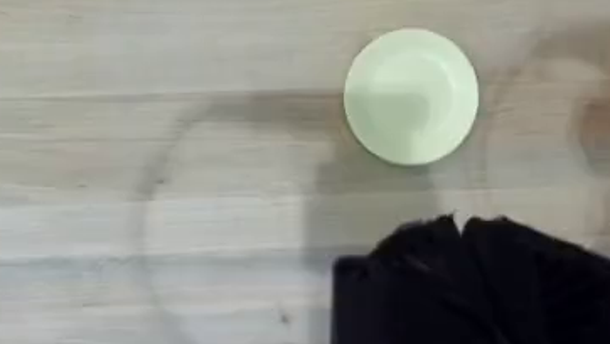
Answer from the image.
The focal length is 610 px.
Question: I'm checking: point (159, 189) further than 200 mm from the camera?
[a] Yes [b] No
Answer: a

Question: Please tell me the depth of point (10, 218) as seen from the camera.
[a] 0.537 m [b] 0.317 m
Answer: a

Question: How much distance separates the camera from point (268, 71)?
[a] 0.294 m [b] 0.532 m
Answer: b

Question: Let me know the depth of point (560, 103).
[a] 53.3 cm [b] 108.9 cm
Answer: a

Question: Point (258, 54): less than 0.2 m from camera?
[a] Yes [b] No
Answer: b

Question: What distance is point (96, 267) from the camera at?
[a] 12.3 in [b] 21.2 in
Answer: b

